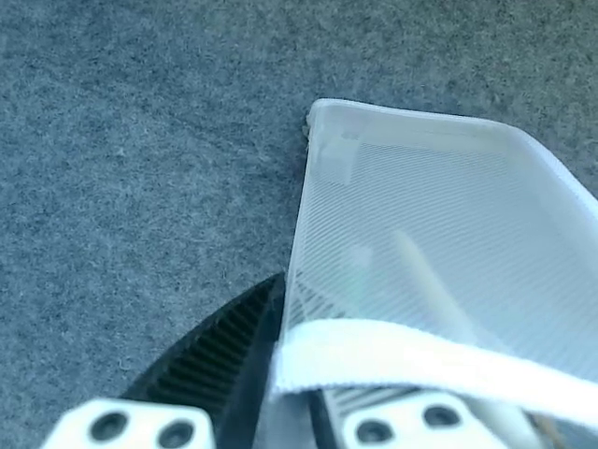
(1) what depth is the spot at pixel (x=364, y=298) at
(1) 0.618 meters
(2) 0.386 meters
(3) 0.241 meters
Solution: 3
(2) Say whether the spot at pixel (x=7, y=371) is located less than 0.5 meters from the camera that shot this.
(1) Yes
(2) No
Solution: 1
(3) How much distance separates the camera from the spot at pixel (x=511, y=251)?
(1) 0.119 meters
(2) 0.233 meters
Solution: 2
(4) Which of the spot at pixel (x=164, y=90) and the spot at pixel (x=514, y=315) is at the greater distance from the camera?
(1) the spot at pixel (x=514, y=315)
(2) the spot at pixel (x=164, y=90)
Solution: 2
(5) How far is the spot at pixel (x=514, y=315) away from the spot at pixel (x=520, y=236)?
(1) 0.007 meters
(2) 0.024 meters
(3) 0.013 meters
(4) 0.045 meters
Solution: 4
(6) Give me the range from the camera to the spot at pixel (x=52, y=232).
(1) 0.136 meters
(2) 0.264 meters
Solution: 2
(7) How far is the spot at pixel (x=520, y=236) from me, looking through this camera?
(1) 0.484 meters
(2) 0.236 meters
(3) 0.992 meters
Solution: 2
